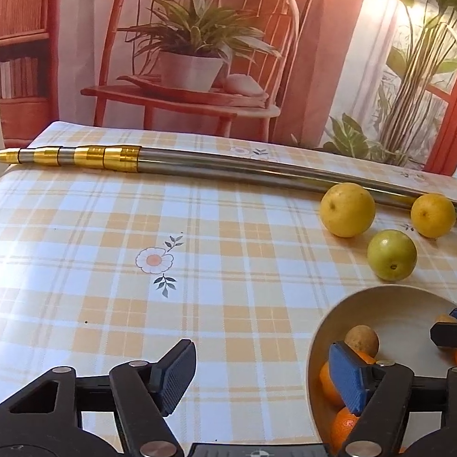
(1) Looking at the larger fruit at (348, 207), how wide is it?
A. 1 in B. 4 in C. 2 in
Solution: C
